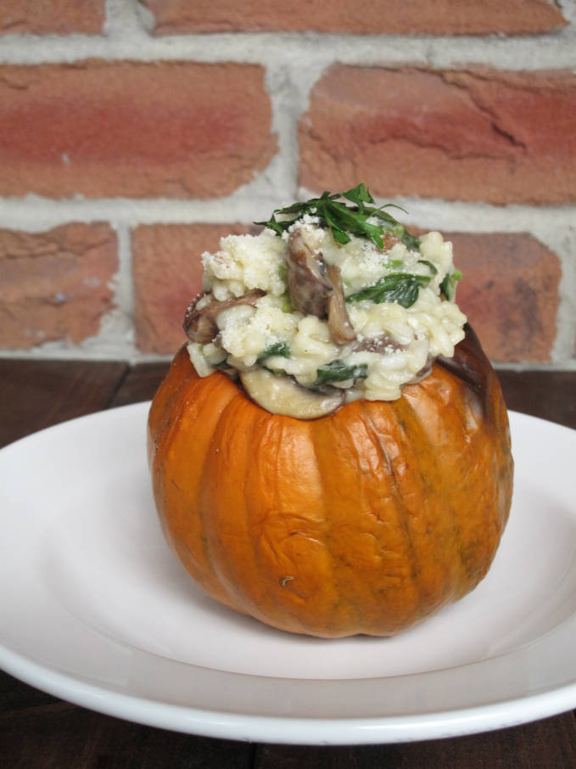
Question: Please check if the risotto filling's width goes beyond 1 inch. (yes/no)
Answer: yes

Question: Please check if the stuffed pumpkin near x=332, y=426's width goes beyond 4 inches. (yes/no)
Answer: yes

Question: Can you estimate how far the chopped parsley garnish near x=344, y=218 is from the stuffed pumpkin near x=332, y=426?
Answer: roughly 3 inches

